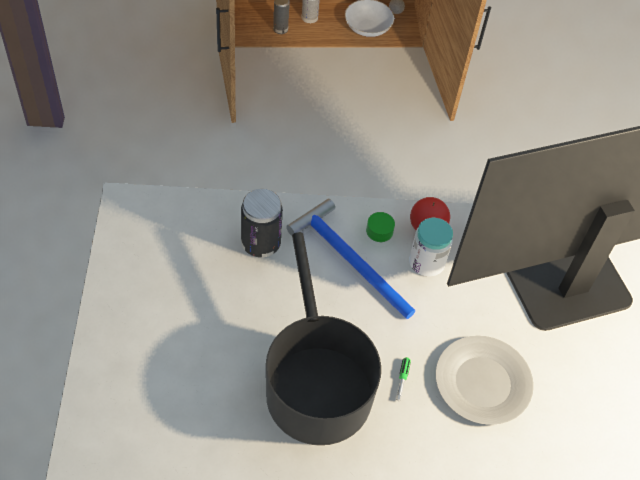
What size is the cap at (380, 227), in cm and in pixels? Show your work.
Physical span ≈ 6.1 cm
Edges: (380, 212), (380, 241)
Span in pixels = 241 − 212 = 29 px
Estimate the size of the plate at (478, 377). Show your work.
Physical span ≈ 17.8 cm
Edges: (440, 358), (529, 402)
Span in pixels = √((529 − 440)² + (402 − 358)²) = 99 px
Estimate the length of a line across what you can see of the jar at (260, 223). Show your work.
Physical span ≈ 7.6 cm
Edges: (241, 223), (281, 223)
Span in pixels = 281 − 241 = 40 px
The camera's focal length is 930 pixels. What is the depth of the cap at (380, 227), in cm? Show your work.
Depth = focal length × physical span ÷ span in pixels = 930 × 6.1 ÷ 29 = 195.6 cm
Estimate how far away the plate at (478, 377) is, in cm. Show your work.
Depth = focal length × physical span ÷ span in pixels = 930 × 17.8 ÷ 99 = 167.2 cm
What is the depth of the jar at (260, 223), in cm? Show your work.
Depth = focal length × physical span ÷ span in pixels = 930 × 7.6 ÷ 40 = 176.7 cm
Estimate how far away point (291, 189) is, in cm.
290.3
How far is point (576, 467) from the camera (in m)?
1.649
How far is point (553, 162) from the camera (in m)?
1.470
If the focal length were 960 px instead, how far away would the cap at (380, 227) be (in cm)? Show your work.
Depth = focal length × physical span ÷ span in pixels = 960 × 6.1 ÷ 29 = 201.9 cm
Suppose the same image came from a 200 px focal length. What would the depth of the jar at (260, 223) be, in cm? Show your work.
Depth = focal length × physical span ÷ span in pixels = 200 × 7.6 ÷ 40 = 38.0 cm
